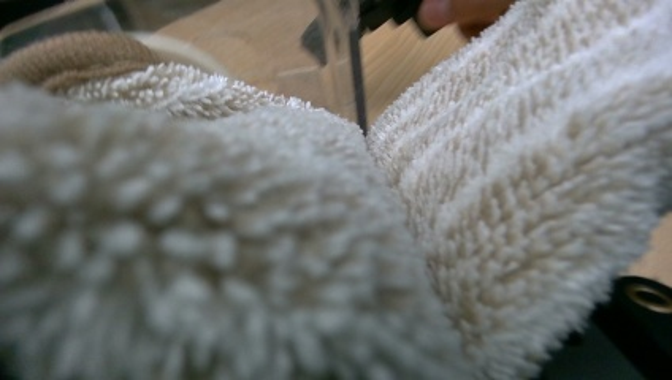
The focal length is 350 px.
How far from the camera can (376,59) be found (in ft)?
1.124

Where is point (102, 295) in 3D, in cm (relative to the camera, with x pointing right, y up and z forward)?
(-3.1, -1.4, 4.5)

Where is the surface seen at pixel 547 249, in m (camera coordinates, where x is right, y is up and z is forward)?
(0.035, -0.010, 0.057)

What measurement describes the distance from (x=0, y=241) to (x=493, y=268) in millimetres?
70

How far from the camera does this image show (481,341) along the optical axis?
0.059m

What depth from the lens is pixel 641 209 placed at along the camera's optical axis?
0.180 feet

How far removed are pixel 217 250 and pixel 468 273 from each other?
42mm

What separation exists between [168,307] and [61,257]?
1.5 centimetres

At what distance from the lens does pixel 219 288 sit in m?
0.047

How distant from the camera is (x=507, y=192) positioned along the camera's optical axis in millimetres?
61

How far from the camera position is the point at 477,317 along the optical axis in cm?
5.9

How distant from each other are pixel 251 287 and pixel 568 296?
5.1cm

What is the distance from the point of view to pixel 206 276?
0.047 meters

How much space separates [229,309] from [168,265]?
0.010m

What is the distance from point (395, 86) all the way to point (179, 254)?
0.285 meters

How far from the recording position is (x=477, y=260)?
60mm

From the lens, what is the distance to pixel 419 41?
0.359m

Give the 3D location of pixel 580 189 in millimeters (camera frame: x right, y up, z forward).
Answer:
(41, 0, 57)
